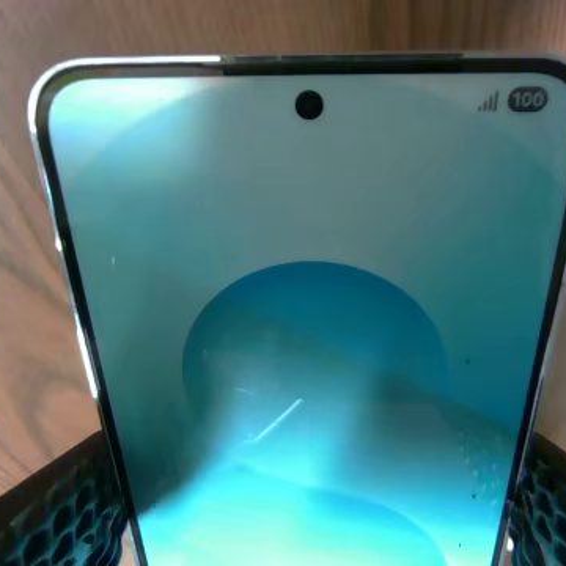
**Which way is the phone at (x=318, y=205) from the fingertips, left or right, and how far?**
2 millimeters right.

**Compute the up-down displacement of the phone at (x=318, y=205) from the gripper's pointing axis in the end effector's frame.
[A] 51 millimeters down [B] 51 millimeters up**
[B]

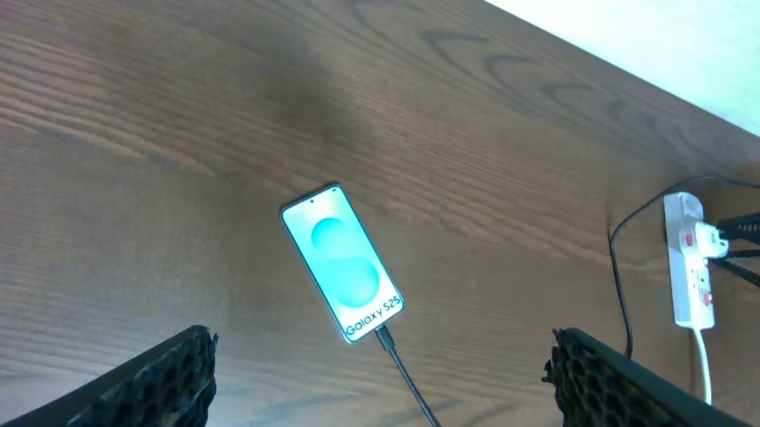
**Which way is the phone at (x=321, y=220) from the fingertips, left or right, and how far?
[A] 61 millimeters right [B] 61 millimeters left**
[B]

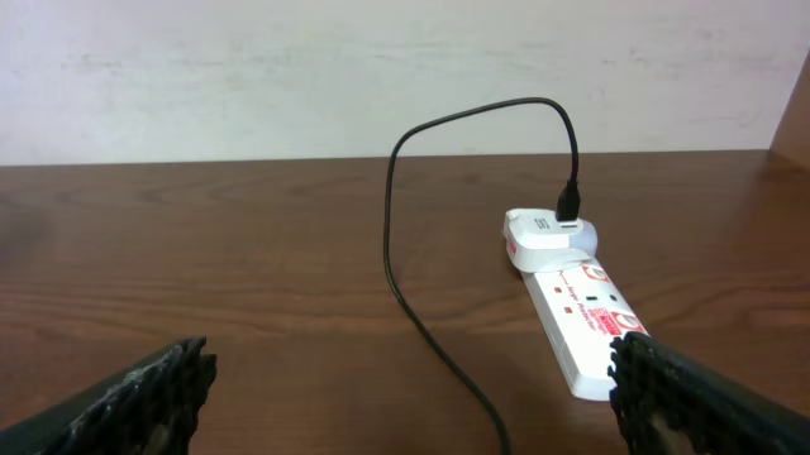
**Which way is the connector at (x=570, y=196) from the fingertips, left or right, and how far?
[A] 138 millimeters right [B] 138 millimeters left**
[A]

